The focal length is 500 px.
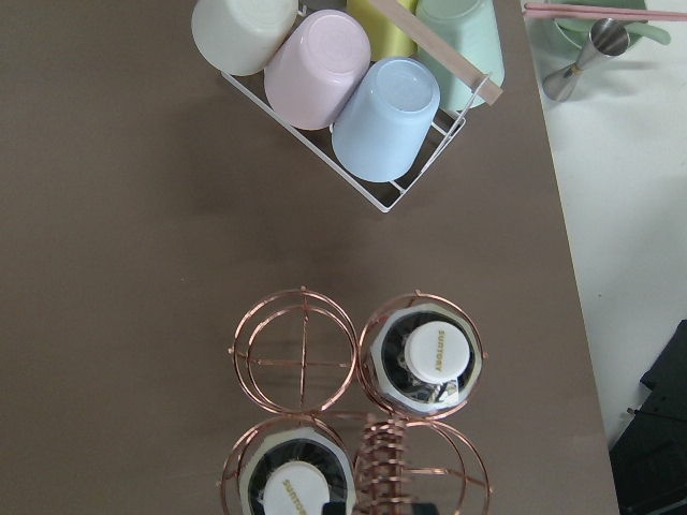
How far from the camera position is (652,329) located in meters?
0.601

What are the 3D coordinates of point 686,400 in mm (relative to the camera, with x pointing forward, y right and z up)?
(506, 349, -143)

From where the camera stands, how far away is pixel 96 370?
465mm

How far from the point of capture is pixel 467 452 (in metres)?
0.482

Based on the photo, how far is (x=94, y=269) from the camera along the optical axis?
48.0 cm

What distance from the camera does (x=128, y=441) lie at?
458 mm

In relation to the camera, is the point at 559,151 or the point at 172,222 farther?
the point at 559,151

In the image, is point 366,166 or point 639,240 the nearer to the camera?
point 366,166

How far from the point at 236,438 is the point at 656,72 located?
0.705 metres

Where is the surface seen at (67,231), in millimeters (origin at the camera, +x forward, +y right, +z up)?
(483, -268, 28)

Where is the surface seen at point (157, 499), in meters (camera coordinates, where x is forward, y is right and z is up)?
(0.452, -0.169, -0.217)

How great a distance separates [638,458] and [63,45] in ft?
2.382

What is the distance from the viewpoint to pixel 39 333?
0.466 m

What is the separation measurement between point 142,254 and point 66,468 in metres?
0.205

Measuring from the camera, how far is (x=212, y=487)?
458 mm

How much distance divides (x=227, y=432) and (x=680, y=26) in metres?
0.791

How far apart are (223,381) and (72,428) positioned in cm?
14.1

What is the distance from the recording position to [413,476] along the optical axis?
0.474 meters

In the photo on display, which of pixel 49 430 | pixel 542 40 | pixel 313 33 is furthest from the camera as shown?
pixel 542 40

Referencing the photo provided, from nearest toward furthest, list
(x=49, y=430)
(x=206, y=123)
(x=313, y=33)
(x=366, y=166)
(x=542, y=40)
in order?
(x=313, y=33) → (x=366, y=166) → (x=49, y=430) → (x=206, y=123) → (x=542, y=40)

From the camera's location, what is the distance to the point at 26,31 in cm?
51.1

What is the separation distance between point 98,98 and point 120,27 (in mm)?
82

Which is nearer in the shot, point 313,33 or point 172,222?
point 313,33
